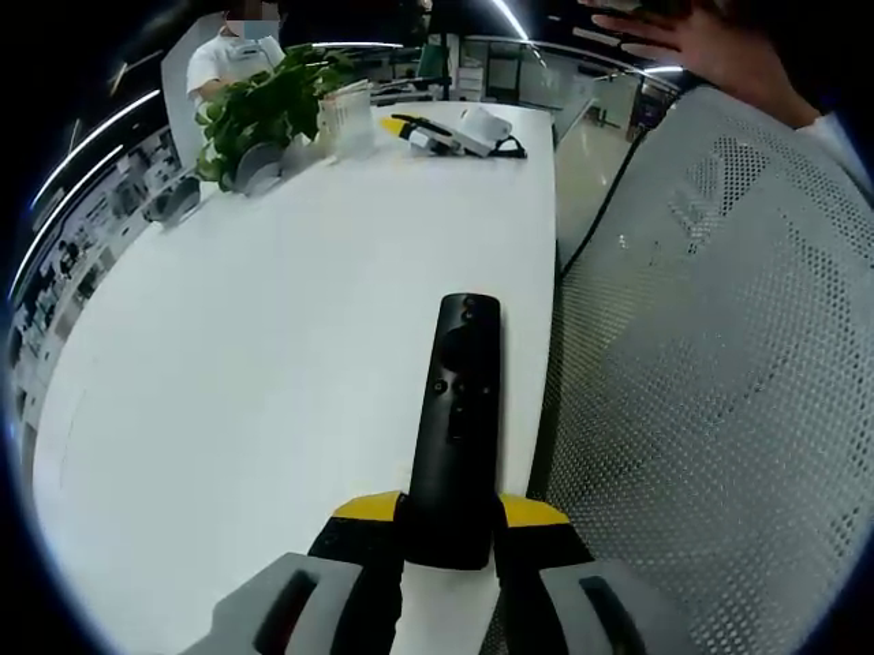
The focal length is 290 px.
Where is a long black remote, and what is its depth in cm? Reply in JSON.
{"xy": [447, 511], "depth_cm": 9.8}
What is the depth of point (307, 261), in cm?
22.5
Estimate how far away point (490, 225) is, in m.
0.249
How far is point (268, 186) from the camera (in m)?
0.371
